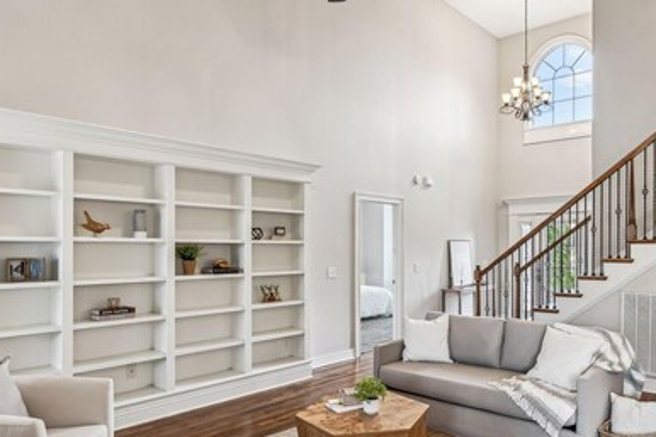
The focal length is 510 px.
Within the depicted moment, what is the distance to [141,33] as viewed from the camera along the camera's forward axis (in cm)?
496

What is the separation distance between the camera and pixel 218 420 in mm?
4365

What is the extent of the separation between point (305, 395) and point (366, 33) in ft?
15.3

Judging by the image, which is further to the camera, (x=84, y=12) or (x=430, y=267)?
(x=430, y=267)

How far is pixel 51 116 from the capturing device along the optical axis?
14.3 ft

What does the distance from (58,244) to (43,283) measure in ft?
1.07

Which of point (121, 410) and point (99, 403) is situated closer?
point (99, 403)

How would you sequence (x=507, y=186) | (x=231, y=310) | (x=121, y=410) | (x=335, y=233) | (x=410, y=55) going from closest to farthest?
(x=121, y=410)
(x=231, y=310)
(x=335, y=233)
(x=410, y=55)
(x=507, y=186)

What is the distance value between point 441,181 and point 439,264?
1332 mm

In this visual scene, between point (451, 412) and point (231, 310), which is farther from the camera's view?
point (231, 310)

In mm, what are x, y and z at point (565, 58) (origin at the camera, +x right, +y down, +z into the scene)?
(4149, -2783, 8481)

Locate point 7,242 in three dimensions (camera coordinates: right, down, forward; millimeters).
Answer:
(-2339, 203, 4228)

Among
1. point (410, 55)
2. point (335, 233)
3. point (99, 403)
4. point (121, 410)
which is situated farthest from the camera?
point (410, 55)

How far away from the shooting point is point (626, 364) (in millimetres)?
3209

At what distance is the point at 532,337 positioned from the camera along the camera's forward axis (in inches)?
148

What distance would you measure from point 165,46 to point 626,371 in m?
4.80

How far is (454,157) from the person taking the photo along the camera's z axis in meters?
8.25

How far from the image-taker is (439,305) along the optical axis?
791 cm

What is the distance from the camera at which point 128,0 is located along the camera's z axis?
16.0ft

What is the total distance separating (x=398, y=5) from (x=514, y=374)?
5.64 metres

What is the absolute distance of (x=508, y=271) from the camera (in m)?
6.44

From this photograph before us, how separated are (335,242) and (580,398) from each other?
3.79 metres

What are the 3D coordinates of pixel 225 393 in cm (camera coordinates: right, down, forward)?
(-95, 169, 494)
